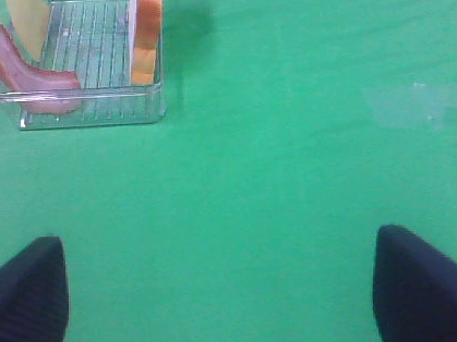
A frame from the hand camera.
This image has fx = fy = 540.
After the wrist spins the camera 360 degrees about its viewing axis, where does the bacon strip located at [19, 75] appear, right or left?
Left.
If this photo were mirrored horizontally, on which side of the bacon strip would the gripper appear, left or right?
Left.
